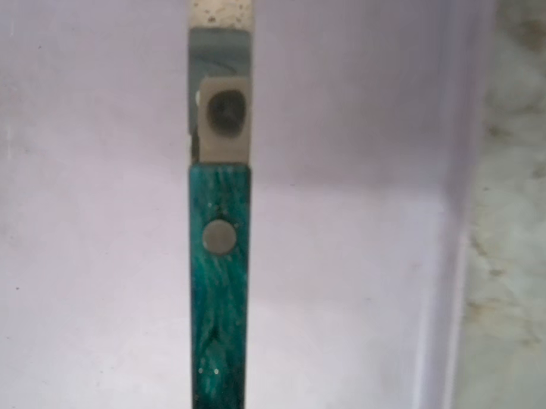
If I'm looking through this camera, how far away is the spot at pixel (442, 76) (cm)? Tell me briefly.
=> Estimated at 16 cm.
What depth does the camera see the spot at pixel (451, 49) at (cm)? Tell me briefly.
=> Depth: 15 cm.
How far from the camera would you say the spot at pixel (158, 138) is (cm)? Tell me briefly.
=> Looks like 16 cm.
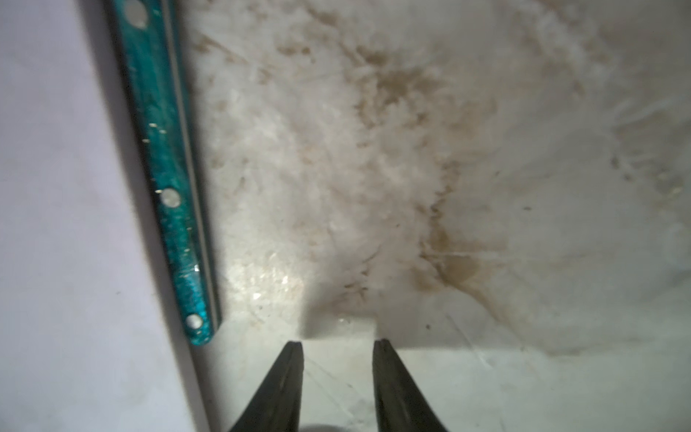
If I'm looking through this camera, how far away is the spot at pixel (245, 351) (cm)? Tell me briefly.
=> Estimated at 11 cm.
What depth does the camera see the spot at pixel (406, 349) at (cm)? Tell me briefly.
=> Depth: 10 cm.
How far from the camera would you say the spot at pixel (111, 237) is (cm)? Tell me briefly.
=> Looks like 9 cm.
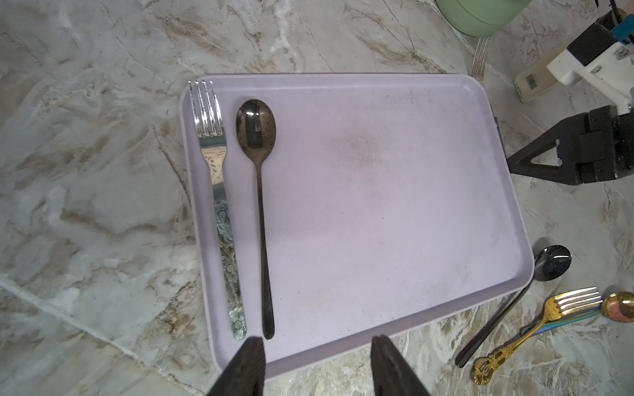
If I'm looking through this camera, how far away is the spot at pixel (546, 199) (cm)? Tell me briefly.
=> Estimated at 33 cm.
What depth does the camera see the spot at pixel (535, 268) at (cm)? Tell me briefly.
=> Depth: 30 cm.
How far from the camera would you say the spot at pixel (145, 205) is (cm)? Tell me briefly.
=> Looks like 21 cm.
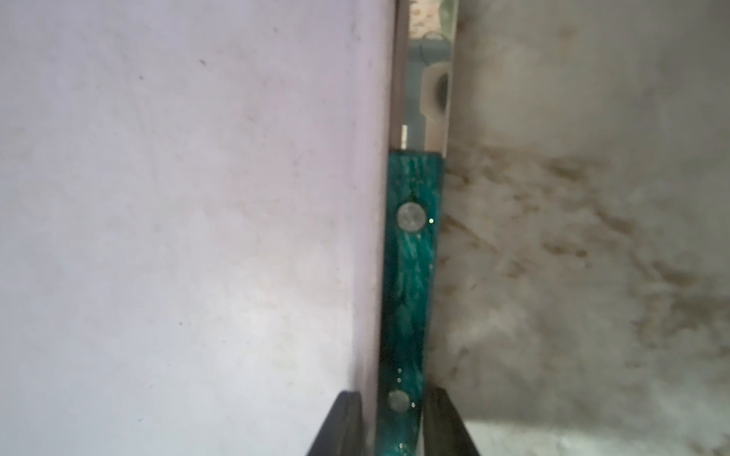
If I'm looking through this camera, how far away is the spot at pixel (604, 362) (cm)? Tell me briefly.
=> Estimated at 8 cm.
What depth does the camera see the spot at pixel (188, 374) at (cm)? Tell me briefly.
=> Depth: 12 cm.
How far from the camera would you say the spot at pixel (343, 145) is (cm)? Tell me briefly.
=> Looks like 8 cm.
